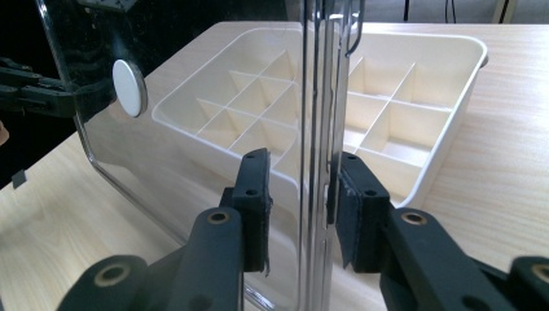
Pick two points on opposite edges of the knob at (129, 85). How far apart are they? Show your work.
Real size ≈ 4.1 cm
Edge pixels: (123, 59), (137, 116)
Apparent size = sqrt((137 - 123)^2 + (116 - 59)^2) = 59 px
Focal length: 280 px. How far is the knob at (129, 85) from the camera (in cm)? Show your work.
Depth = focal length * real size / apparent size = 280 * 4.1 / 59 = 19.5 cm
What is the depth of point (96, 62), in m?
0.223
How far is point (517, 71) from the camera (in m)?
0.303
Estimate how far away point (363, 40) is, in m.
0.307
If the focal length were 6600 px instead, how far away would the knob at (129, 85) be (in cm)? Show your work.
Depth = focal length * real size / apparent size = 6600 * 4.1 / 59 = 458.6 cm
